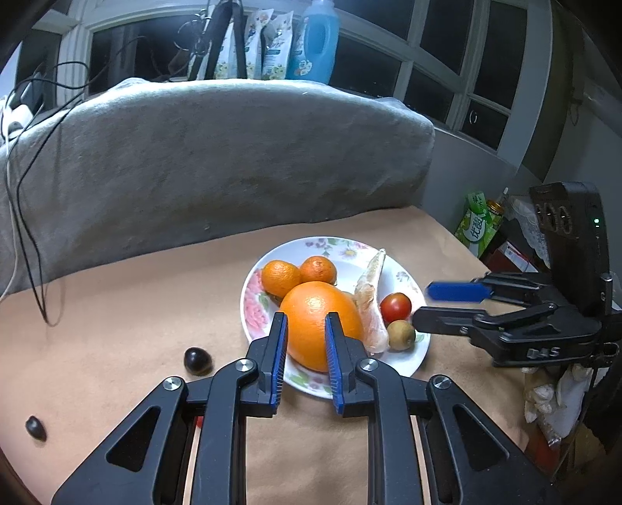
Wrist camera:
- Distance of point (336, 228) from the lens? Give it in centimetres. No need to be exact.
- Approximately 35 centimetres.
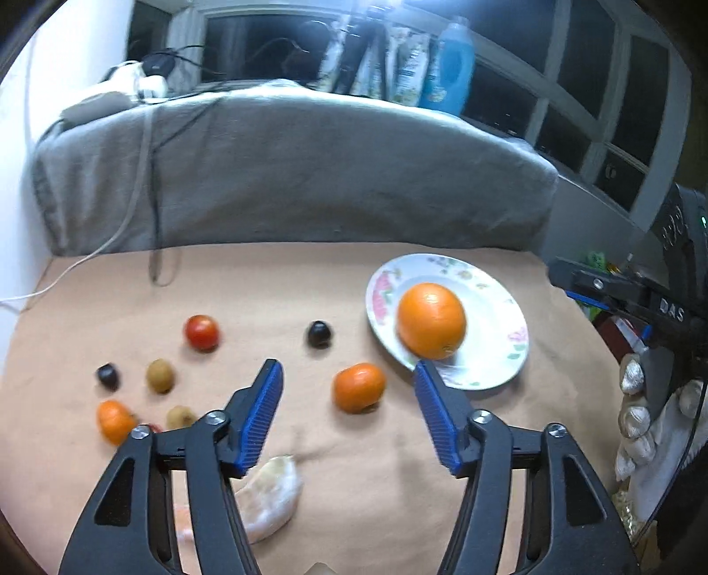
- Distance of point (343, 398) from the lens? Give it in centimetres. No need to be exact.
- Approximately 19 centimetres.
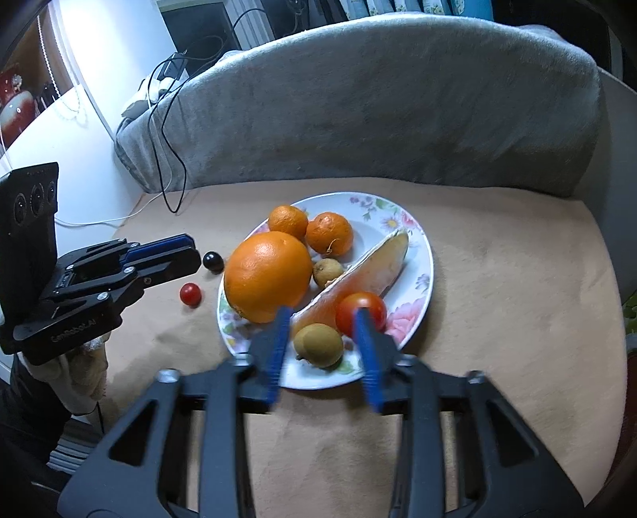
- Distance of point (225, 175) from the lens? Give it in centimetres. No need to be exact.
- Approximately 37 centimetres.
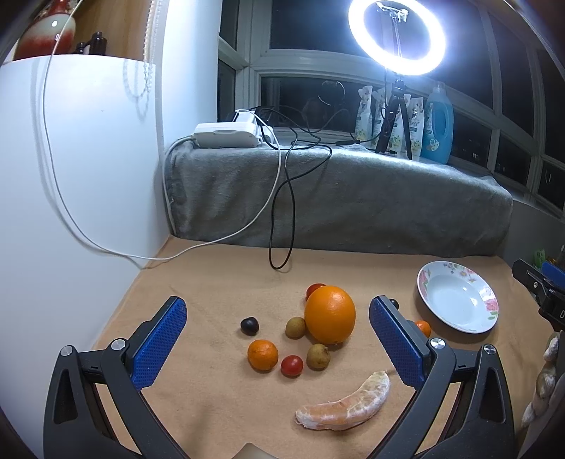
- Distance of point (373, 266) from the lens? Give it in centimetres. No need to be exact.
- Approximately 38 centimetres.
